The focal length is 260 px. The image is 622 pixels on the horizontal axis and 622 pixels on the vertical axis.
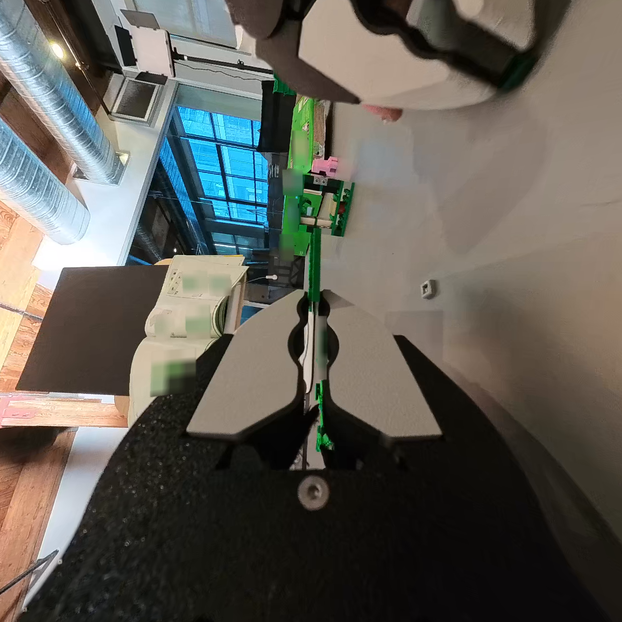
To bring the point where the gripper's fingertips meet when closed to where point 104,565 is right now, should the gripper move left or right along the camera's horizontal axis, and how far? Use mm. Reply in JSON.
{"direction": "left", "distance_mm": 33}

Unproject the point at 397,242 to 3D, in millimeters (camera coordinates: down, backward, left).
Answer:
(-48, -182, -60)

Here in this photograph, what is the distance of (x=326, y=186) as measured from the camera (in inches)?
12.06

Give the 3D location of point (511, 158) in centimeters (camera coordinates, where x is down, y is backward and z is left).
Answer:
(-5.6, -9.5, -7.3)

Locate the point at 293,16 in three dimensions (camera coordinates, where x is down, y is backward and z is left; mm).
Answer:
(-140, -124, 9)

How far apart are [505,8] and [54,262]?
3641 millimetres

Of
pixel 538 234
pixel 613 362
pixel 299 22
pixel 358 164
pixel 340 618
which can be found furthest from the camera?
pixel 358 164

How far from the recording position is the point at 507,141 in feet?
0.32

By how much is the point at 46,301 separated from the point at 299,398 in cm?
431.8

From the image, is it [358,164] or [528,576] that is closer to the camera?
[528,576]

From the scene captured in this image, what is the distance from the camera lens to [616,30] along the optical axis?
0.07 meters

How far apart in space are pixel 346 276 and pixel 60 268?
343.4cm

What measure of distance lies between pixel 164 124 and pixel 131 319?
160.28 inches

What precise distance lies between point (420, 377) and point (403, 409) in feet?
0.05

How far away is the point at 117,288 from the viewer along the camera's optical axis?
590 mm

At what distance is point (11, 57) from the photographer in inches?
72.84

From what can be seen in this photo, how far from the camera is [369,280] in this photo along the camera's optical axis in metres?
0.23

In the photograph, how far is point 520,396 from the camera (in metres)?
0.08

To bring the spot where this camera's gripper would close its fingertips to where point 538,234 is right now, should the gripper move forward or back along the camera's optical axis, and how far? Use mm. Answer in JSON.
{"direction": "back", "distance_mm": 61}

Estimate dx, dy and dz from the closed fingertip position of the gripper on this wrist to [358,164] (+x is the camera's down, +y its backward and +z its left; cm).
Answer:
(-15.7, -15.2, -5.3)

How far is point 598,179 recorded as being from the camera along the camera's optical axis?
0.07 metres

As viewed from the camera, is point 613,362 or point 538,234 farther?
point 538,234

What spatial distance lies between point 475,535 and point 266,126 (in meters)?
1.95

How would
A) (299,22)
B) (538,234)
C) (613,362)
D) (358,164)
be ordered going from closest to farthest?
(613,362)
(538,234)
(299,22)
(358,164)

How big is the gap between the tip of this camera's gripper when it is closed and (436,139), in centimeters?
11.0

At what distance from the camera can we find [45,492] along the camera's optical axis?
2.95 m

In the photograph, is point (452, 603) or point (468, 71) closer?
point (452, 603)
